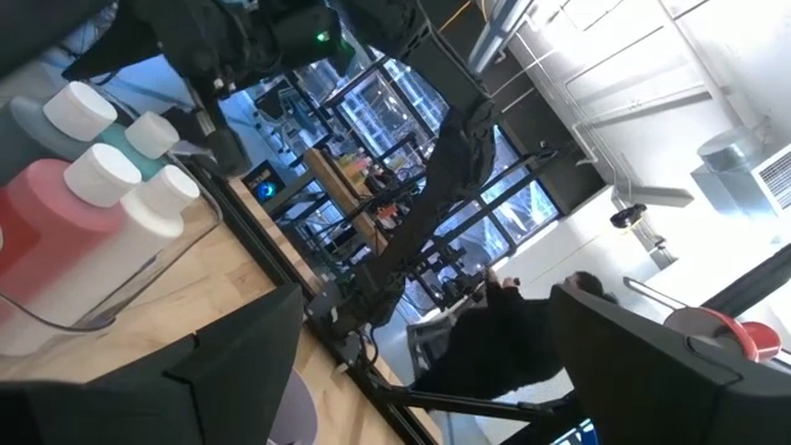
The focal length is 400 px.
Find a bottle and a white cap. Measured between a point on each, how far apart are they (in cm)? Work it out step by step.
Bottle: pixel (51, 130), depth ≈ 22.2 cm
White cap: pixel (78, 110), depth ≈ 22.3 cm
Offset across the image ≈ 1.8 cm
Depth offset = 22.3 − 22.2 = 0.1 cm
Total distance = √(offset across the image² + depth offset²) = √(1.8² + 0.1²) = 1.8 cm
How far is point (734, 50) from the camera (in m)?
2.445
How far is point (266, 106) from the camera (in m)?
4.376
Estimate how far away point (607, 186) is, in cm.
484.4
